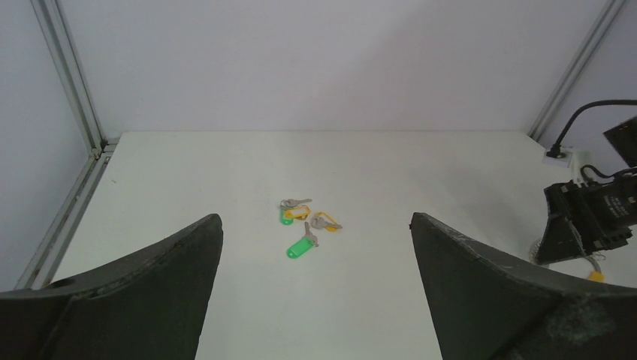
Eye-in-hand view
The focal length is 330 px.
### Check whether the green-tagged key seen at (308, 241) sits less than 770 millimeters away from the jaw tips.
Yes

